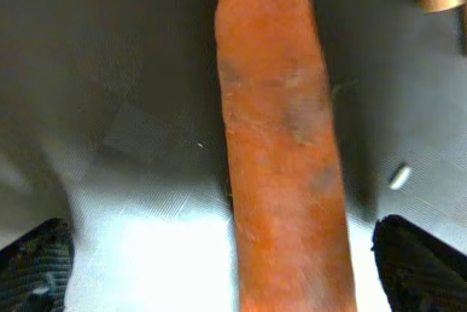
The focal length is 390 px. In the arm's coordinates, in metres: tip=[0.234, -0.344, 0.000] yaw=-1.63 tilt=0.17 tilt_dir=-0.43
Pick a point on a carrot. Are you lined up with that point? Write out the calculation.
Carrot: pixel (295, 261)
Spot straight below the gripper: (218, 225)
Error right in the image ≈ 0.016 m
Error up in the image ≈ 0.004 m
Image right, in the arm's axes = (cos(yaw), sin(yaw)) = (cos(-1.63), sin(-1.63)) = (-0.059, -0.998)
Image up, in the arm's axes = (-sin(yaw), cos(yaw)) = (0.998, -0.059)
Move = error right × image right + error up × image up = 0.016 × (-0.059, -0.998) + 0.004 × (0.998, -0.059) = (0.003, -0.016) m
Target = tip + move = (0.234, -0.344) + (0.003, -0.016) = (0.237, -0.360) m
Distance to move = √(0.003² + (-0.016)²) = 0.016 m
Lined up (within 0.02 m)? 0.016 < 0.02, so yes
